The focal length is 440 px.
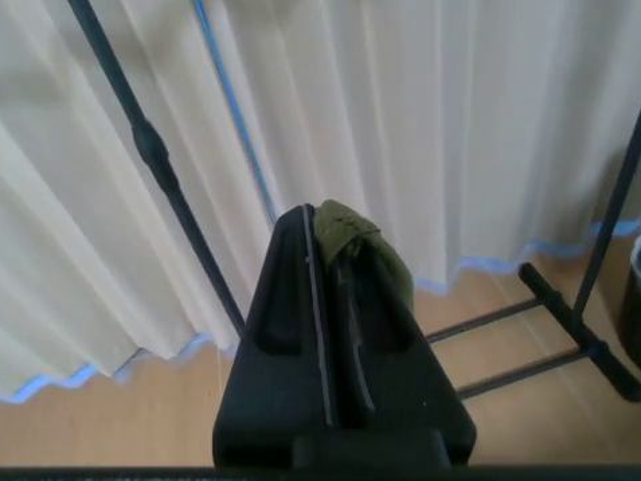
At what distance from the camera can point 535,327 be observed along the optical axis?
1143 mm

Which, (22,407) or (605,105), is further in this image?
(22,407)

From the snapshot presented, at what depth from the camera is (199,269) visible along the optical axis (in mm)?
1006

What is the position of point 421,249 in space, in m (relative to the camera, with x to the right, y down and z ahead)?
(0.256, 0.021, 1.159)

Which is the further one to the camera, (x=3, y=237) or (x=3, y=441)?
(x=3, y=441)

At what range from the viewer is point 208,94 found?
0.744m

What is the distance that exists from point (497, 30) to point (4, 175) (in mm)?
969

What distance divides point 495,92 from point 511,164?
0.606 ft

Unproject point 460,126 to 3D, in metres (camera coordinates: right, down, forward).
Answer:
(0.290, -0.240, 0.947)

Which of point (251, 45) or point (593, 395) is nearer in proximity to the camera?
point (251, 45)

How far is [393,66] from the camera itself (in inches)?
32.68

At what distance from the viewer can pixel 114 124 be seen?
718mm

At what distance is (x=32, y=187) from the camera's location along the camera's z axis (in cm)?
78.9

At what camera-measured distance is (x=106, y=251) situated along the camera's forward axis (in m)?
0.930

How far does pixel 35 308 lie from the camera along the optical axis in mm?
994

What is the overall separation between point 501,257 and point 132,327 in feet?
3.367

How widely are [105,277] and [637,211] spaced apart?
1.298 meters

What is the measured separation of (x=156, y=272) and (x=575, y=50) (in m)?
1.007

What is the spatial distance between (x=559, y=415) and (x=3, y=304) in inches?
51.48

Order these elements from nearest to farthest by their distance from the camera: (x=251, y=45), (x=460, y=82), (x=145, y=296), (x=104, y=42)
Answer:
(x=104, y=42) < (x=251, y=45) < (x=460, y=82) < (x=145, y=296)

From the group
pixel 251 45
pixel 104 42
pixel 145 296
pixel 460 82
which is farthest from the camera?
pixel 145 296

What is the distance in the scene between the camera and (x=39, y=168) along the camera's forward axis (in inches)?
29.79

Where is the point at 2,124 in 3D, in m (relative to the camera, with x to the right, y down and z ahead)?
(-0.532, -0.195, 0.683)
